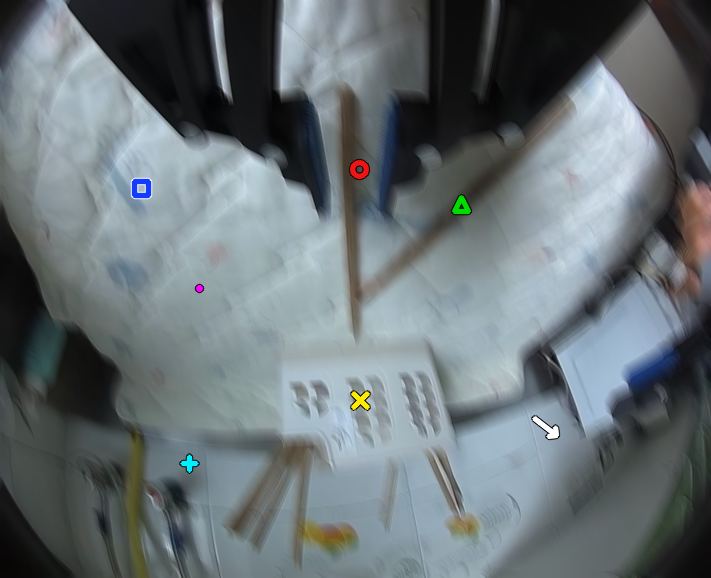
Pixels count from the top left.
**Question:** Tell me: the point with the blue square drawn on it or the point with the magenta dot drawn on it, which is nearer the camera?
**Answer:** point with the blue square drawn on it

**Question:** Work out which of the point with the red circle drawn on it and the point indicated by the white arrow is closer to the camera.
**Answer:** point with the red circle drawn on it

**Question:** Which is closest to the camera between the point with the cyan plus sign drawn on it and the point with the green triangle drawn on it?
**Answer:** point with the green triangle drawn on it

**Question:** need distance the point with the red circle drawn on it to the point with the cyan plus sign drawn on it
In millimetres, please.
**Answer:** 471

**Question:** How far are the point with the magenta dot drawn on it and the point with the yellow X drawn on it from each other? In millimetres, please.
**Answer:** 195

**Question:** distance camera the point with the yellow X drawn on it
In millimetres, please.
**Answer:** 272

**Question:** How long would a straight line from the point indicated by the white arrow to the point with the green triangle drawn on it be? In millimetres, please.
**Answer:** 672

